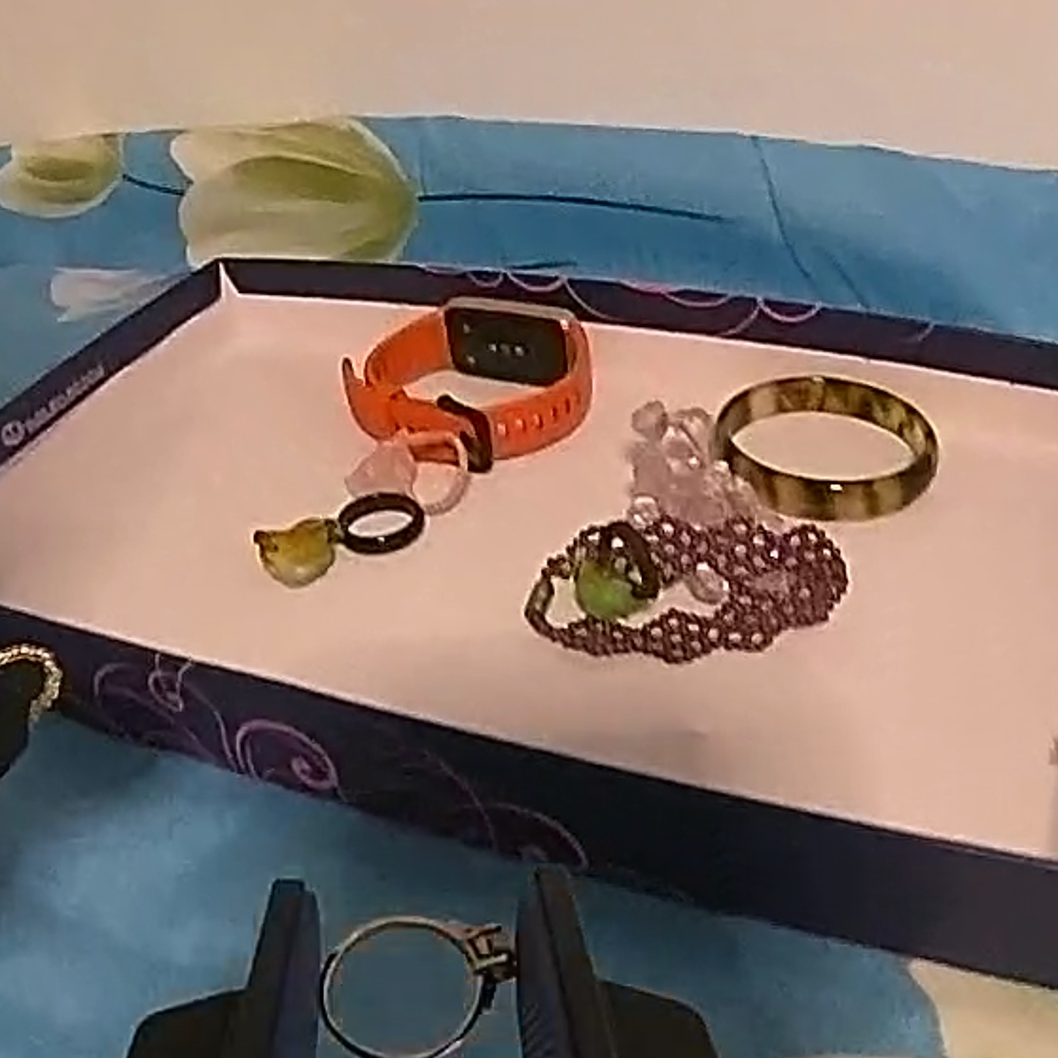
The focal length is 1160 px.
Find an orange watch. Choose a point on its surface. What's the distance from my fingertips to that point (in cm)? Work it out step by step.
Where the fingertips would meet: at (417, 948), depth ≈ 12.9 cm
Orange watch: at (481, 339), depth ≈ 34.2 cm
Forward = object depth - fingertip depth = 34.2 - 12.9 = 21.3 cm
Right of the fingertips ≈ 2.1 cm
Down from the fingertips ≈ -12.3 cm
Total distance = √(forward² + right² + down²) = √(21.3² + 2.1² + (-12.3)²) = 24.7 cm
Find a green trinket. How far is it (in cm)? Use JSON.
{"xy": [292, 553], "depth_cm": 27.8}
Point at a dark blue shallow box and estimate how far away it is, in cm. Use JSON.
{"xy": [934, 775], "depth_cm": 20.8}
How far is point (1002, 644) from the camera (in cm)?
23.3
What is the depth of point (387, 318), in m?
0.367
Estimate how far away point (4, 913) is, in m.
0.214
